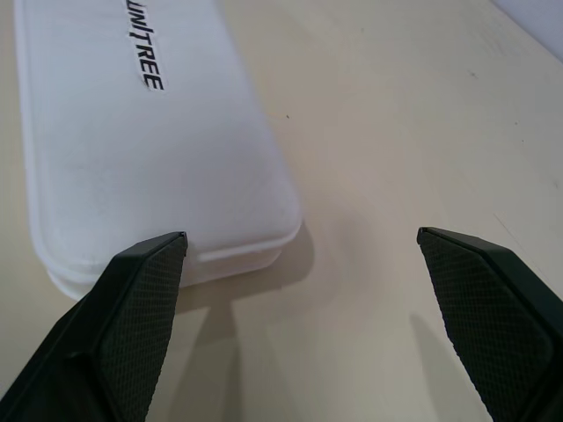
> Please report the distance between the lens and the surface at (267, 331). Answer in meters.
roughly 0.128 m
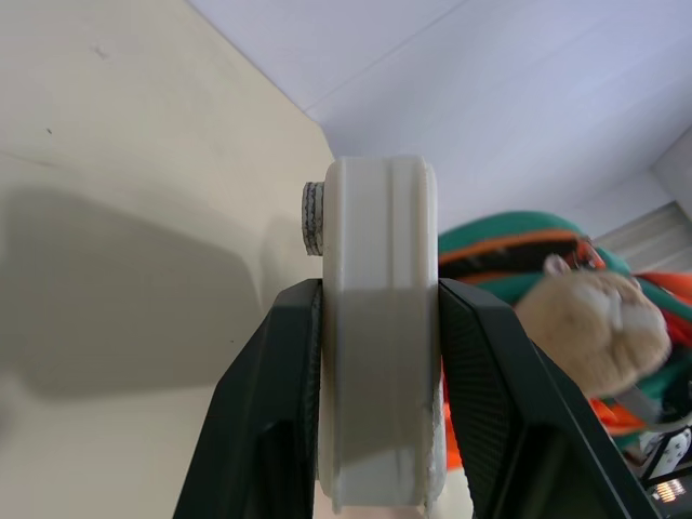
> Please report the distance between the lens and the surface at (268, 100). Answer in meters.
roughly 0.487 m
